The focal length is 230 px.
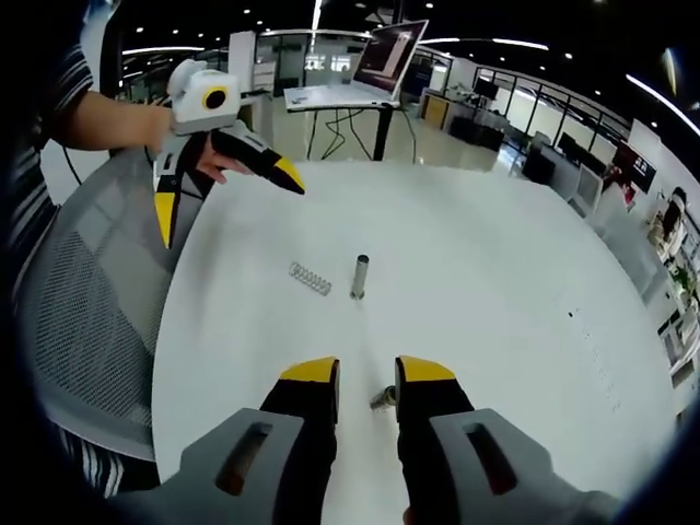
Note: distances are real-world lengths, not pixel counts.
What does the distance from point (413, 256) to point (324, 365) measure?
9.51 inches

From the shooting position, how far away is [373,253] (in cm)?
30.8

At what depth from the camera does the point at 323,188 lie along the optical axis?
41.2cm

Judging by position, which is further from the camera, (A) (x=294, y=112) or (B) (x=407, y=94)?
(B) (x=407, y=94)

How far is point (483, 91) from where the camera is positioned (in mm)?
3305

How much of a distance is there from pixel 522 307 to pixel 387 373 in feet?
0.728

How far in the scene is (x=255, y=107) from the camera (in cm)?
152.4

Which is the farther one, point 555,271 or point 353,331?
point 555,271

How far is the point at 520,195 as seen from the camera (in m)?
0.563

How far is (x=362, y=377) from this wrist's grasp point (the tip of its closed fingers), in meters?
0.082

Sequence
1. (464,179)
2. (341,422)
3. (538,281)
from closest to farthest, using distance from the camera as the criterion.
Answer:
(341,422), (538,281), (464,179)

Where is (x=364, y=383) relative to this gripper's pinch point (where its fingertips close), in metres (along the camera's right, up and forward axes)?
(0.002, -0.051, 0.064)

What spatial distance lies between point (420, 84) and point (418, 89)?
0.416 ft

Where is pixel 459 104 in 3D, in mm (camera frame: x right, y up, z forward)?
(2061, 3139, 3592)

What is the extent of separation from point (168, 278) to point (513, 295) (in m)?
0.498

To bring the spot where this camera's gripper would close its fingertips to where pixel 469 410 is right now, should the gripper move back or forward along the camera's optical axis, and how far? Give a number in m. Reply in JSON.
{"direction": "back", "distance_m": 0.066}

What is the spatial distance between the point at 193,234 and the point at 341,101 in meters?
0.411

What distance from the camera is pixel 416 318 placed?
0.801 feet

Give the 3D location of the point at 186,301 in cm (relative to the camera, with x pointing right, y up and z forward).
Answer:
(-20.4, -5.0, 21.7)

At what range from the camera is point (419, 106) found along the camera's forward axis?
4046mm

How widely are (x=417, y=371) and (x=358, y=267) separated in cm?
14.1

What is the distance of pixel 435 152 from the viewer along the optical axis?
3.048 meters

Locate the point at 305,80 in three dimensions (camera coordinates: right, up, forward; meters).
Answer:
(-1.110, 3.796, 3.744)

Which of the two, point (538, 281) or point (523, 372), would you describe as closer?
point (523, 372)

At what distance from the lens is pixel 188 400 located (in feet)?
0.468

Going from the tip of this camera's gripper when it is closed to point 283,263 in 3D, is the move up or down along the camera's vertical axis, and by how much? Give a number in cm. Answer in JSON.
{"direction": "up", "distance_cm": 5.7}

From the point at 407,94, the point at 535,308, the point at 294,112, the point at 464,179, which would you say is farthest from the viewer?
the point at 407,94
